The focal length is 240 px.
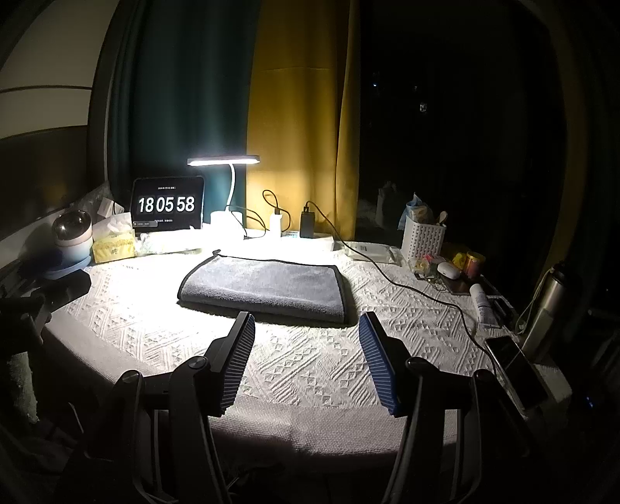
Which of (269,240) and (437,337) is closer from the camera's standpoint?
(437,337)

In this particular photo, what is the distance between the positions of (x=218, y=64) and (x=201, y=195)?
0.414 meters

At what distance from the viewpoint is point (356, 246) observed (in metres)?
0.644

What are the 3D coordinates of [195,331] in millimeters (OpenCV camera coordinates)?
(-170, 118, 321)

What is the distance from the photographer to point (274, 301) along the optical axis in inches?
14.75

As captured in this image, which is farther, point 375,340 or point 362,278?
point 362,278

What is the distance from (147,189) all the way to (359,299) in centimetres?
67.9

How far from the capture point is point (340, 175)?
0.614 meters

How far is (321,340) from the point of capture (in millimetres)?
337

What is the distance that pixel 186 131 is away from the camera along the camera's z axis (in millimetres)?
600

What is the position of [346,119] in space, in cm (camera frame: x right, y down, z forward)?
(9.7, -33.2, 52.0)

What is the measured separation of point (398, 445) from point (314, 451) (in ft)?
0.292

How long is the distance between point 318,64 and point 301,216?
1.377ft

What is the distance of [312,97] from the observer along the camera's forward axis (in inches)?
20.47

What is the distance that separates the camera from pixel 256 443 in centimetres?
17.8

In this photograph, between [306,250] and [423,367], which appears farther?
[306,250]

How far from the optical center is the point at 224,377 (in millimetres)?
71

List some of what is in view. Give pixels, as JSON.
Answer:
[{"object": "small clutter", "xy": [457, 267]}]
